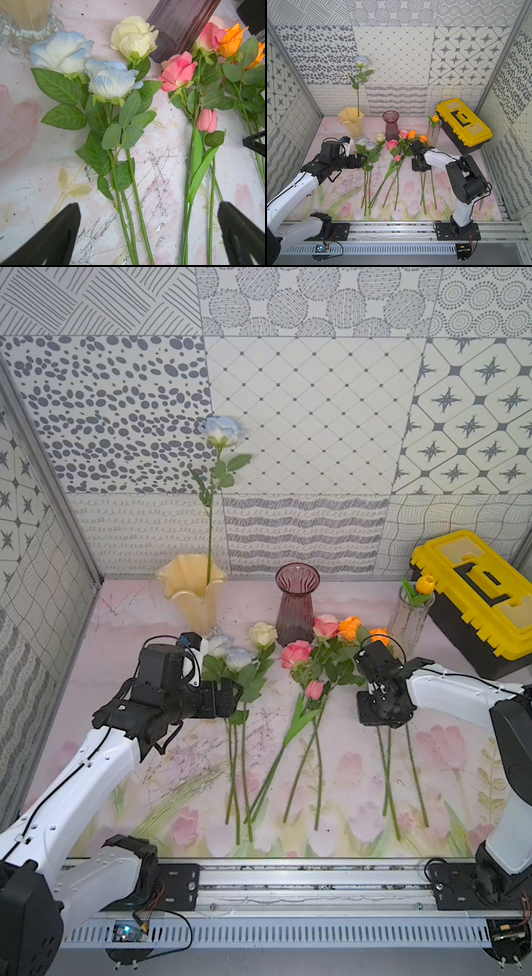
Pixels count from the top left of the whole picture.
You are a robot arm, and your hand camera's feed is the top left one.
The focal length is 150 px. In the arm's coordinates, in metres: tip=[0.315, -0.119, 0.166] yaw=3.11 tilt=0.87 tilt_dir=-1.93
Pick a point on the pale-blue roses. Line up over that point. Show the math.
Pale-blue roses: at (99, 74)
Spot straight below the gripper: (114, 196)
Offset right in the image ≈ -0.039 m
Offset up in the image ≈ 0.141 m
Image right, in the arm's axes = (cos(yaw), sin(yaw)) = (cos(3.11), sin(3.11)) = (-1.000, 0.032)
Image up, in the arm's axes = (-sin(yaw), cos(yaw)) = (-0.032, -1.000)
Move = offset right × image right + offset up × image up = -0.039 × (-1.000, 0.032) + 0.141 × (-0.032, -1.000) = (0.034, -0.142) m
Target = tip + move = (0.315, -0.119) + (0.034, -0.142) = (0.349, -0.261) m
Length of the move = √(0.034² + (-0.142)²) = 0.146 m
Lined up before moving (within 0.02 m)? 0.146 ≥ 0.02, so no
